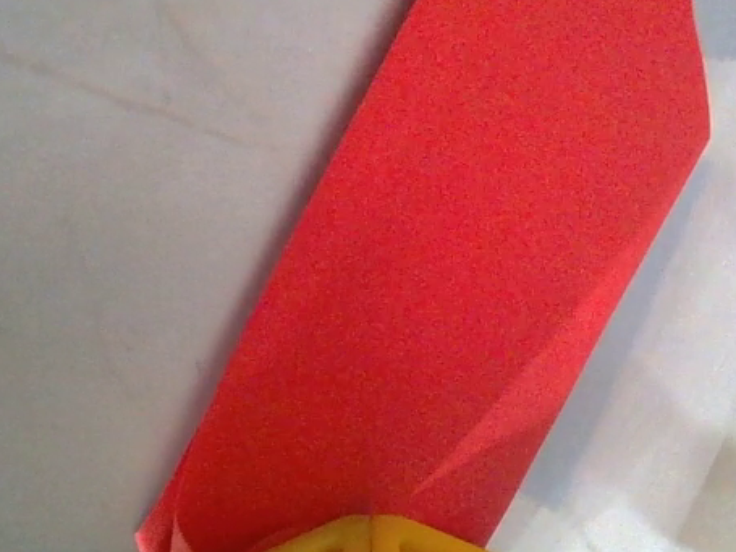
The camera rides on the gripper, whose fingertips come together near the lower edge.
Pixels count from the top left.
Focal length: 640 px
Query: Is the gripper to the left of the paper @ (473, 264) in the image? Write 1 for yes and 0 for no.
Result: 1
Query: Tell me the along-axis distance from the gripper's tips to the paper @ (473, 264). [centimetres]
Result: 1.2 cm forward.
